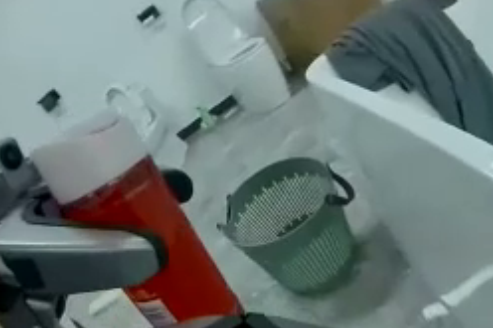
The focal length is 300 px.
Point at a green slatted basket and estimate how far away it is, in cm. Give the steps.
Location: (287, 219)
Edges: (248, 177), (353, 266)
Apparent span = sqrt((353 - 248)**2 + (266 - 177)**2) = 138 px
Real span ~ 42.3 cm
Distance from the camera = focal length * real span / apparent span = 300 * 42.3 / 138 = 92.0 cm
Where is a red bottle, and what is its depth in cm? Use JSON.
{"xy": [177, 251], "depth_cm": 16.4}
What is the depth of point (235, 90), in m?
2.211
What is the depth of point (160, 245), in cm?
12.8
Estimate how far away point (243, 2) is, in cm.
232.2
